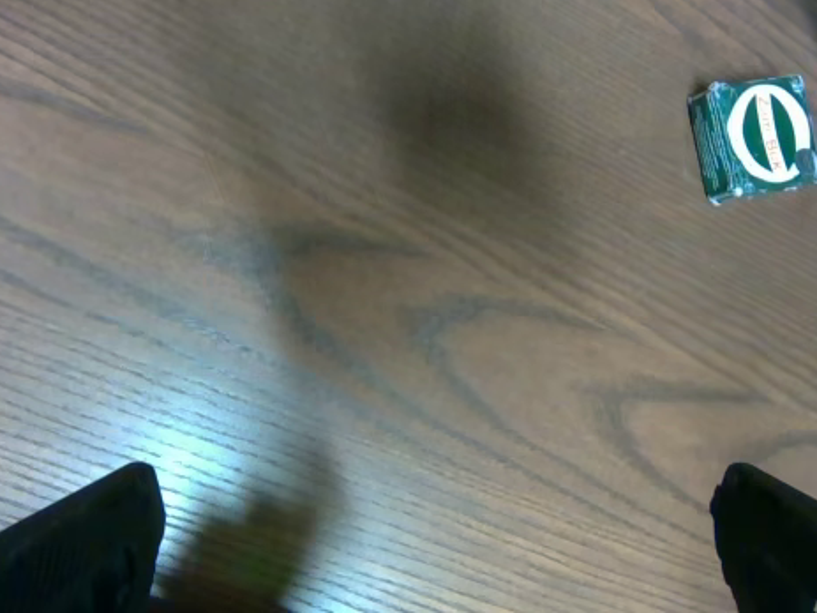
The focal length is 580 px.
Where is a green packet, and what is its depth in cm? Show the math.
Pixel: (752, 119)
Endpoints: (696, 147), (812, 125)
Size in pixels = √((812 − 696)² + (147 − 125)²) = 118 px
Physical size ≈ 6.7 cm
Depth = focal length × physical size / size in pixels = 580 × 6.7 / 118 = 32.9 cm
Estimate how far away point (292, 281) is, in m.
0.271
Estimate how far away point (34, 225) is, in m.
0.245
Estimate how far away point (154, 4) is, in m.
0.264
